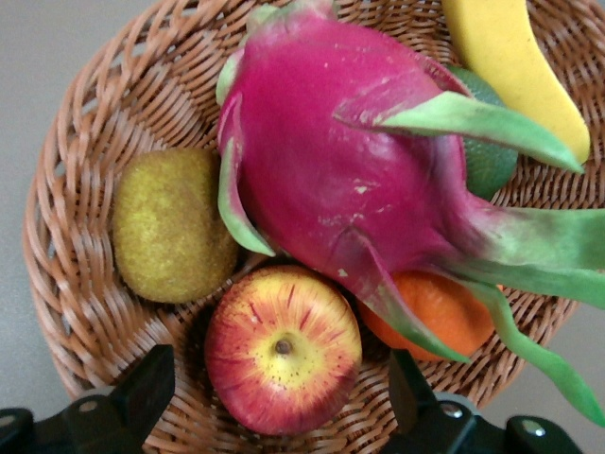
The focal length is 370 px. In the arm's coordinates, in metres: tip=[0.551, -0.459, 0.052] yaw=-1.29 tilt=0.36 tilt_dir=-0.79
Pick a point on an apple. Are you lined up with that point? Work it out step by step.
Apple: at (284, 348)
Spot straight below the gripper: (282, 369)
Offset right in the image ≈ -0.002 m
Offset up in the image ≈ 0.013 m
Image right, in the arm's axes = (cos(yaw), sin(yaw)) = (cos(-1.29), sin(-1.29)) = (0.277, -0.961)
Image up, in the arm's axes = (-sin(yaw), cos(yaw)) = (0.961, 0.277)
Move = offset right · image right + offset up · image up = -0.002 · (0.277, -0.961) + 0.013 · (0.961, 0.277) = (0.012, 0.006) m
Goal = tip + move = (0.551, -0.459) + (0.012, 0.006) = (0.563, -0.453) m
Distance to move = √(0.012² + 0.006²) = 0.013 m
Lined up (within 0.02 m)? 0.013 < 0.02, so yes
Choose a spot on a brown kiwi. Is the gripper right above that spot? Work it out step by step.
Brown kiwi: at (170, 225)
Spot straight below the gripper: (282, 369)
Offset right in the image ≈ -0.047 m
Offset up in the image ≈ 0.064 m
Image right, in the arm's axes = (cos(yaw), sin(yaw)) = (cos(-1.29), sin(-1.29)) = (0.277, -0.961)
Image up, in the arm's axes = (-sin(yaw), cos(yaw)) = (0.961, 0.277)
Move = offset right · image right + offset up · image up = -0.047 · (0.277, -0.961) + 0.064 · (0.961, 0.277) = (0.048, 0.063) m
Goal = tip + move = (0.551, -0.459) + (0.048, 0.063) = (0.599, -0.396) m
Distance to move = √(0.048² + 0.063²) = 0.079 m
Lined up (within 0.02 m)? 0.079 ≥ 0.02, so no
